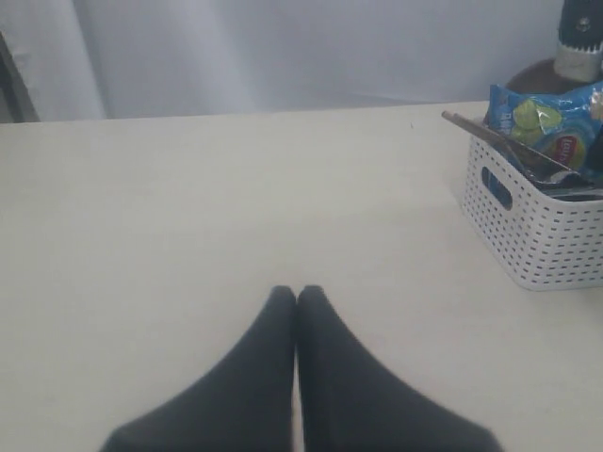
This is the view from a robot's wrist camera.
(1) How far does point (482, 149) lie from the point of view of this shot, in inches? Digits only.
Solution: 16.1
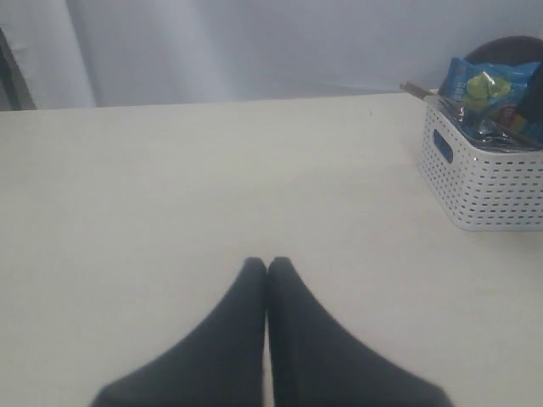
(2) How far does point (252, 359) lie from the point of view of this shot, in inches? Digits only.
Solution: 2.7
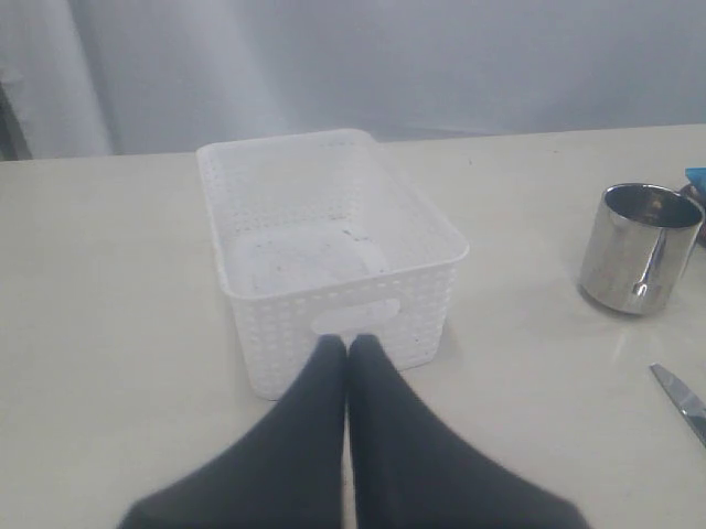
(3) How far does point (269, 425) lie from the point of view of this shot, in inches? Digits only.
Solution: 3.1
